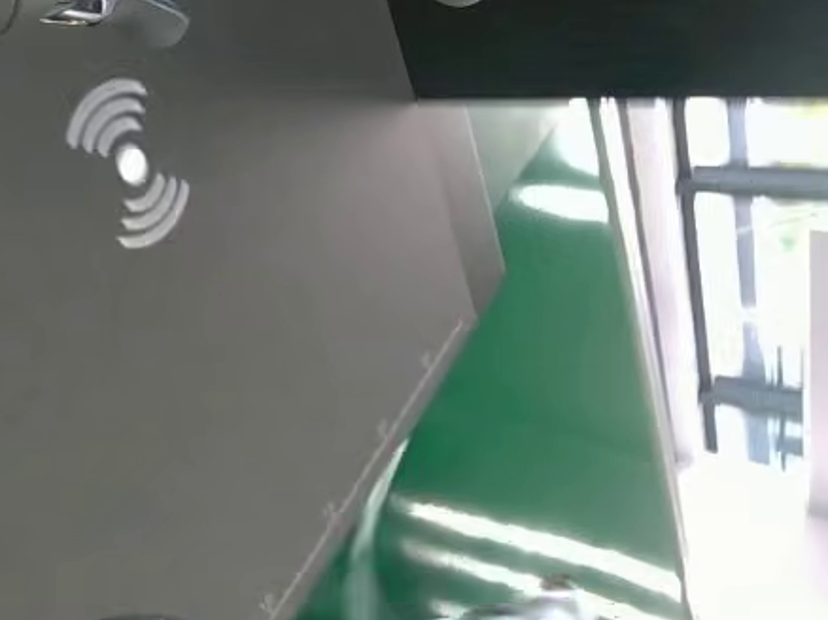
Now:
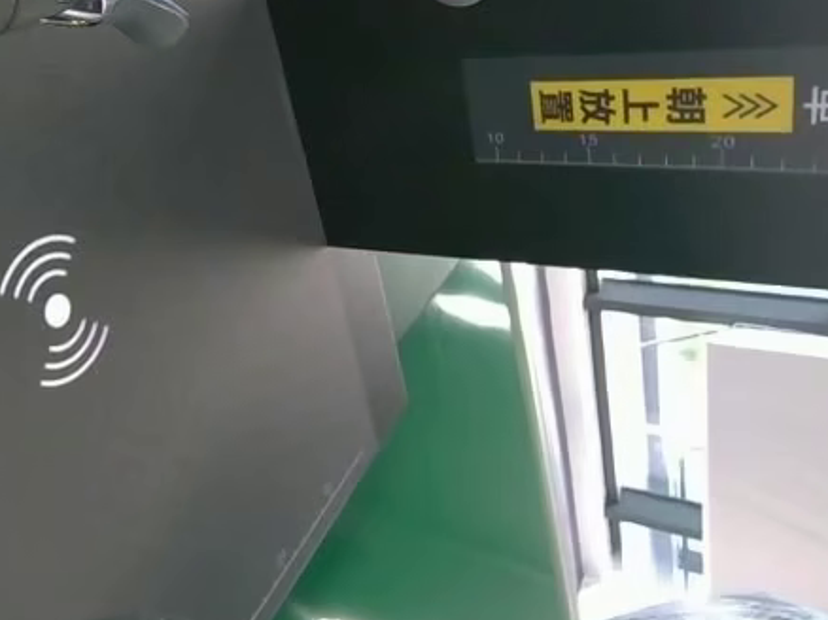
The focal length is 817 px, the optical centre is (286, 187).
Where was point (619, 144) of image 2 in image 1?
out of view
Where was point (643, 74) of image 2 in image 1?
out of view
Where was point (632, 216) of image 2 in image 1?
[772, 35]
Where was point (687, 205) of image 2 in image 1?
out of view
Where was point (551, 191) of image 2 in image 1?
[673, 15]
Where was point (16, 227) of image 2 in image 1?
[80, 73]
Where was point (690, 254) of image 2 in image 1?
out of view
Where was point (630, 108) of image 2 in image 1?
out of view
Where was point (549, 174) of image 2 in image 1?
out of view
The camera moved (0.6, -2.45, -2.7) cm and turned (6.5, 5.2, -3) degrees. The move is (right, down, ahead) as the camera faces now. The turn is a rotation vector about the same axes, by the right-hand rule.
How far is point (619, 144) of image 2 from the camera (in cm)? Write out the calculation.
Match in image 1: out of view, so can't triangulate
Depth by eye ≈ 32.7 cm
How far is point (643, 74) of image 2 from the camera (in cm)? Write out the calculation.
Match in image 1: out of view, so can't triangulate
Depth by eye ≈ 30.8 cm
